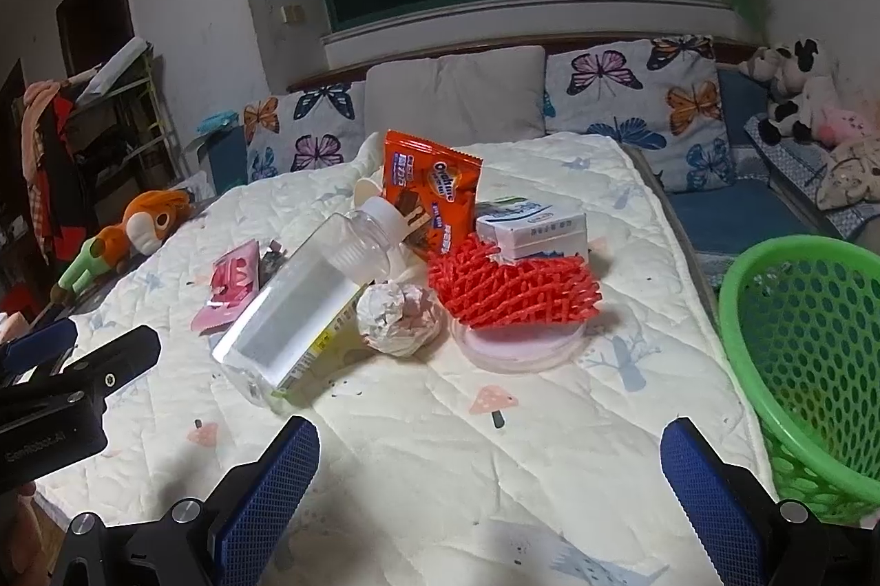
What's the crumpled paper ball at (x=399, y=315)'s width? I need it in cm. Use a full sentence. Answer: The span of the crumpled paper ball at (x=399, y=315) from edge to edge is 5.5 centimeters.
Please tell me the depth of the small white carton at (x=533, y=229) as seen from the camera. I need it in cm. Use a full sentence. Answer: The small white carton at (x=533, y=229) sits 27.9 centimeters from the camera.
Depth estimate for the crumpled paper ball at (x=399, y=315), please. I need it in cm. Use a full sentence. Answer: Looking through the camera, the crumpled paper ball at (x=399, y=315) is about 26.1 centimeters away.
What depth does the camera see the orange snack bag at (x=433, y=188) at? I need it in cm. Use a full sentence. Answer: The camera sees the orange snack bag at (x=433, y=188) at a depth of 31.9 centimeters.
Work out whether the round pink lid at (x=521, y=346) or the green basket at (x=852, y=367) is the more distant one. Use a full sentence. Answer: In terms of distance to the camera, between the round pink lid at (x=521, y=346) and the green basket at (x=852, y=367) the larger belongs to the green basket.
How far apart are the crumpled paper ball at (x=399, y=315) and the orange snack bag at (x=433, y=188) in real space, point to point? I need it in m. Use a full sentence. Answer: As the crow flies, the crumpled paper ball at (x=399, y=315) to the orange snack bag at (x=433, y=188) is 0.113 meters.
